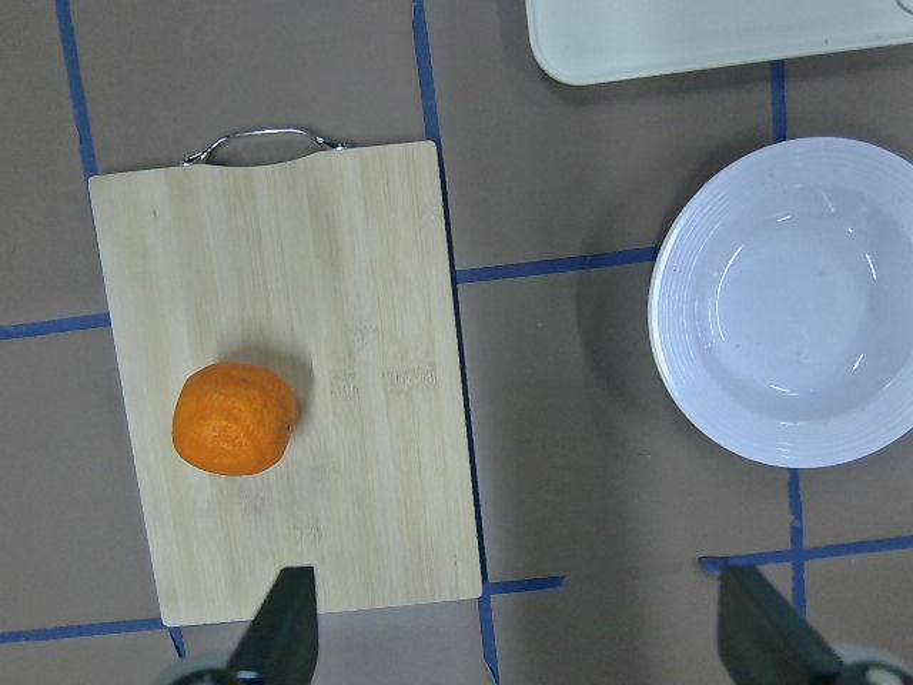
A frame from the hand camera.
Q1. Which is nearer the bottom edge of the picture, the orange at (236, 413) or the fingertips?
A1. The fingertips

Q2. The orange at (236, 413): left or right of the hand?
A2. Left

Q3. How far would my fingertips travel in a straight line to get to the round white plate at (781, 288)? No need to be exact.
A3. 15 in

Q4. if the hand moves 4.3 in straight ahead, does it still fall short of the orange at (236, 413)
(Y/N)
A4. Y

